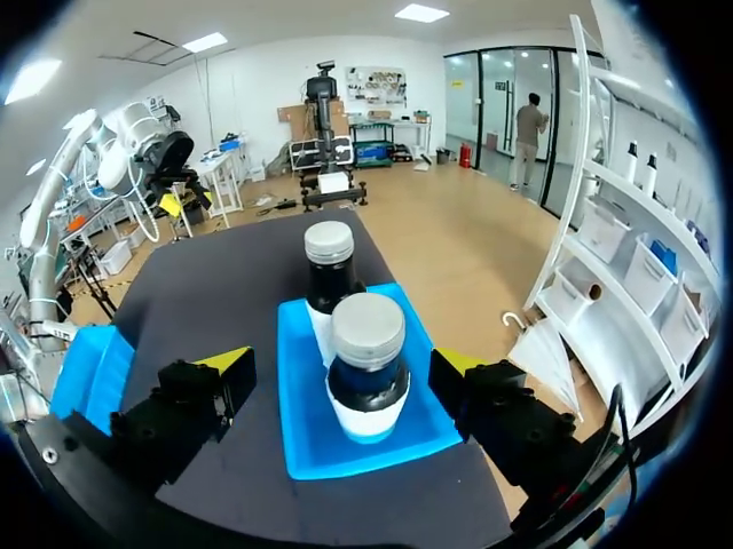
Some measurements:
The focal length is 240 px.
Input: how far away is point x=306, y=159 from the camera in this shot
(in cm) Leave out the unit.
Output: 316.3
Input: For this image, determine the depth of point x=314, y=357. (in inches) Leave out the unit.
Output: 12.6
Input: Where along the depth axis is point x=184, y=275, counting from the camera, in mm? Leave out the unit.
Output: 493
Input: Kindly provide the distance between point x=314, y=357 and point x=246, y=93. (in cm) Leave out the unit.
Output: 424.8
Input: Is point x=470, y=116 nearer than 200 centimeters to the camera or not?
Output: No.
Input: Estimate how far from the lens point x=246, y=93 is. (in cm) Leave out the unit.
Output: 288.3
